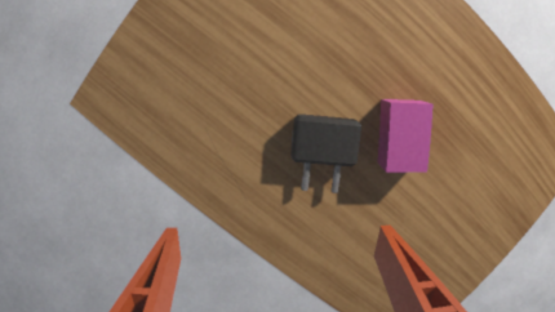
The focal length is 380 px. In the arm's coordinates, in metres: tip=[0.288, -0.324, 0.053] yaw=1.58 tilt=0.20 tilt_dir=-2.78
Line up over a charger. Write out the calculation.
Charger: pixel (324, 145)
Where the gripper would land: (279, 155)
Offset right in the image ~ 0.027 m
Offset up in the image ~ 0.011 m
Image right, in the arm's axes = (cos(yaw), sin(yaw)) = (cos(1.58), sin(1.58)) = (-0.009, 1.000)
Image up, in the arm's axes = (-sin(yaw), cos(yaw)) = (-1.000, -0.009)
Move = offset right * image right + offset up * image up = 0.027 * (-0.009, 1.000) + 0.011 * (-1.000, -0.009) = (-0.011, 0.027) m
Target = tip + move = (0.288, -0.324) + (-0.011, 0.027) = (0.277, -0.297) m
Distance to move = sqrt((-0.011)**2 + 0.027**2) = 0.029 m
Lined up already (within 0.02 m)? 0.029 >= 0.02, so no
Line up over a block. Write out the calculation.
Block: pixel (404, 136)
Where the gripper would land: (279, 155)
Offset right in the image ~ 0.074 m
Offset up in the image ~ 0.017 m
Image right, in the arm's axes = (cos(yaw), sin(yaw)) = (cos(1.58), sin(1.58)) = (-0.009, 1.000)
Image up, in the arm's axes = (-sin(yaw), cos(yaw)) = (-1.000, -0.009)
Move = offset right * image right + offset up * image up = 0.074 * (-0.009, 1.000) + 0.017 * (-1.000, -0.009) = (-0.018, 0.074) m
Target = tip + move = (0.288, -0.324) + (-0.018, 0.074) = (0.270, -0.250) m
Distance to move = sqrt((-0.018)**2 + 0.074**2) = 0.076 m
Lined up already (within 0.02 m)? 0.076 >= 0.02, so no
